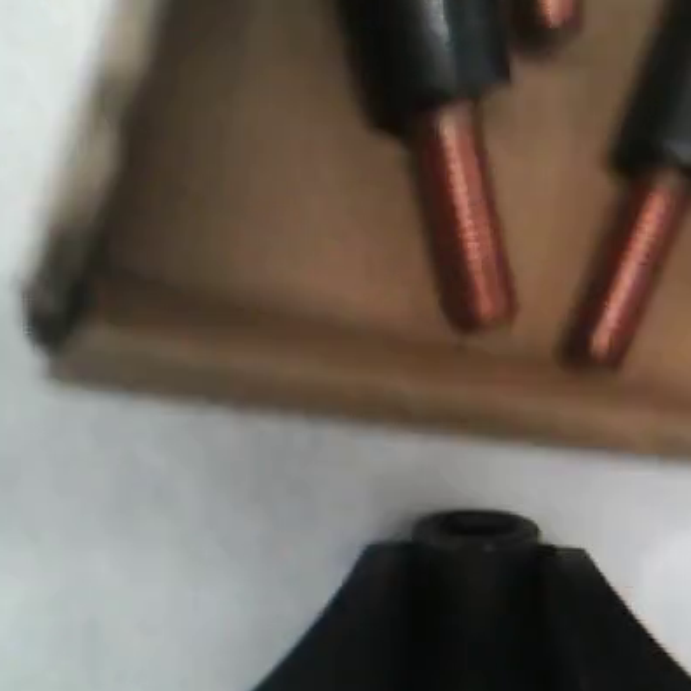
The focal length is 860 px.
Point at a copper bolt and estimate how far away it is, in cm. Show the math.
Position in the image: (445, 138)
Edges: (439, 108), (484, 328)
Size in the image = sqrt((484 - 439)^2 + (328 - 108)^2) = 225 px
True size: about 2.8 cm
Distance from the camera = focal length * true size / size in the image = 860 * 2.8 / 225 = 10.7 cm
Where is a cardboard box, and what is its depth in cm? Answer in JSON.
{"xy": [236, 257], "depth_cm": 11.0}
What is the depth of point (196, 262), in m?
0.11
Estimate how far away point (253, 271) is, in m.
0.11
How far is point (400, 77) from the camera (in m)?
0.10
